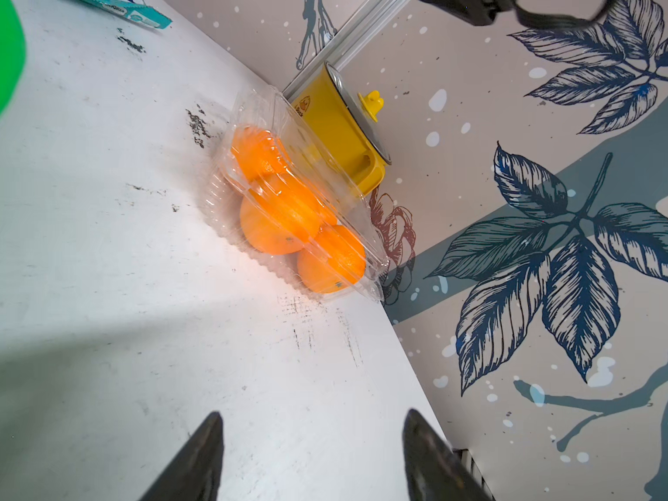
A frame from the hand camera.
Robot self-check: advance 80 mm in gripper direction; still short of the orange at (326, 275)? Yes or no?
yes
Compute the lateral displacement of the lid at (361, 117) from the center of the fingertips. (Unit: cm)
Looks like 7 cm to the right.
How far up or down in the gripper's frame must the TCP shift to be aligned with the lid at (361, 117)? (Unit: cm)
The up/down move of the end effector in its own frame that lines it up with the lid at (361, 117) is 6 cm up.
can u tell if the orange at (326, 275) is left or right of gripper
My answer: right.
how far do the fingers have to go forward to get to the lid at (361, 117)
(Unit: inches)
The lid at (361, 117) is 15 in ahead.
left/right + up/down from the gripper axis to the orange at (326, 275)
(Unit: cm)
It's 1 cm to the right and 6 cm down in the gripper's frame.
